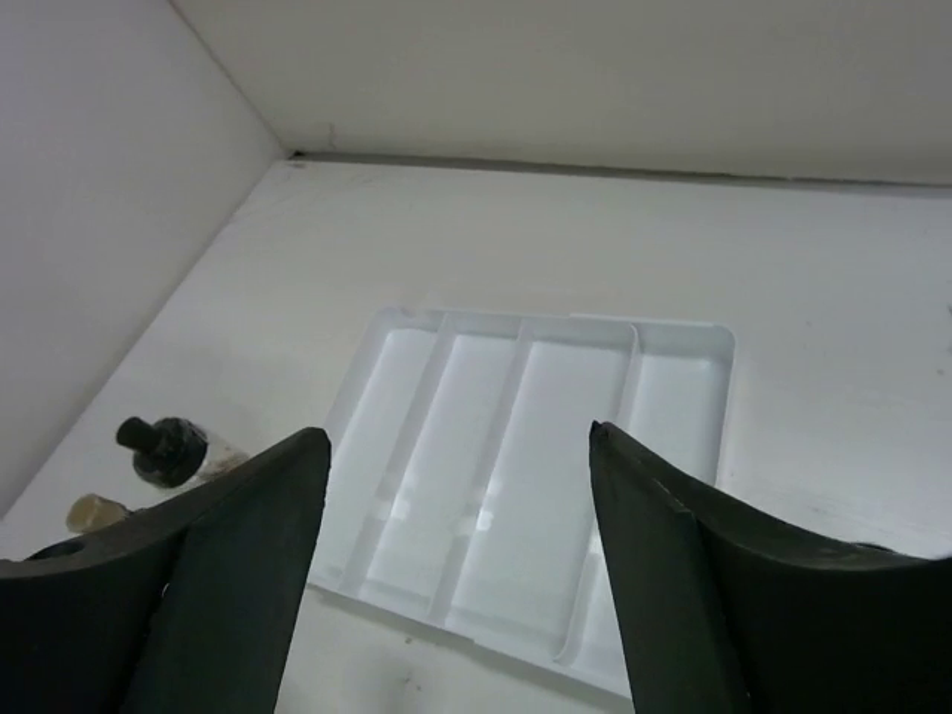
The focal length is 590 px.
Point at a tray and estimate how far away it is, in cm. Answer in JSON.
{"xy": [457, 527], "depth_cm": 47.1}
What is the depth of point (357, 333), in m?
0.626
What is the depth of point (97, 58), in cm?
65.9
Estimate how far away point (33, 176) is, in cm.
63.3
